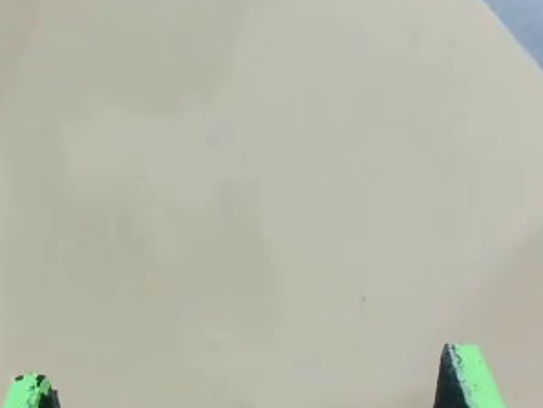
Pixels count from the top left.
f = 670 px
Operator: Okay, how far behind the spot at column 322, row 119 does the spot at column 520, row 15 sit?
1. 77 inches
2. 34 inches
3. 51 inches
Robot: 2.
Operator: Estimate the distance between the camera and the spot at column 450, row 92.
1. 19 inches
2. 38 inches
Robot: 1.
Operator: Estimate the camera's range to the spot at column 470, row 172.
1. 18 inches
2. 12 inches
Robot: 1.
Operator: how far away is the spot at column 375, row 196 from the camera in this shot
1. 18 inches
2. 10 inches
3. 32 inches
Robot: 1.
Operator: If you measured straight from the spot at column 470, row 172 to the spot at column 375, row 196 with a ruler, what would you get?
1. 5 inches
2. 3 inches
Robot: 2.
